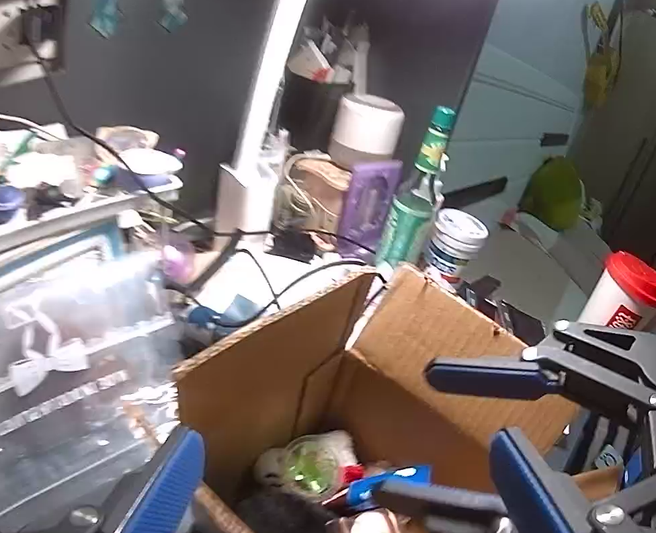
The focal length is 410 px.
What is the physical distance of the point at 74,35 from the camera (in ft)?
1.07

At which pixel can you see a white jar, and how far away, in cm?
(456, 245), 52.9 cm

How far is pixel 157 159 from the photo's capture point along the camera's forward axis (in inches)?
12.88

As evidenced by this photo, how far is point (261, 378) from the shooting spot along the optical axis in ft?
0.69

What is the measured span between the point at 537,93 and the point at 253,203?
104.5 cm

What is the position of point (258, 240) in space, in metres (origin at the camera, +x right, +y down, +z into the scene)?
(-0.079, -0.031, 0.465)

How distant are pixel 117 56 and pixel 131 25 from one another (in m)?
0.04

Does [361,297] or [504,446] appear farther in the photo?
[361,297]

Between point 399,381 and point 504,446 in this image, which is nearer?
point 504,446

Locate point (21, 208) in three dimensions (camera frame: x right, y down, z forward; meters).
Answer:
(-0.240, -0.053, 0.255)

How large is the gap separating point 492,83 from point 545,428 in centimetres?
81.4

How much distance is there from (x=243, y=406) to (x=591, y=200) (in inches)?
101.27

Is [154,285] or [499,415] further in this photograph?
[154,285]

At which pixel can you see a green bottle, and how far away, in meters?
(417, 199), 0.457 meters

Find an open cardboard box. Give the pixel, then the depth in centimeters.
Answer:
[282,361], 21.8 centimeters

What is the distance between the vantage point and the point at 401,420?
266 millimetres

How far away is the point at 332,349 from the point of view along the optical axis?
262mm

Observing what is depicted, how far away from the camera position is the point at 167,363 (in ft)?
1.08

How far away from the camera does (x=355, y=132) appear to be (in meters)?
0.52

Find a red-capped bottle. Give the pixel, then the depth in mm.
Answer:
(628,300), 356 mm

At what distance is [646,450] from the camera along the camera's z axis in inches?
4.07

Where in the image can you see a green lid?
(309, 464)
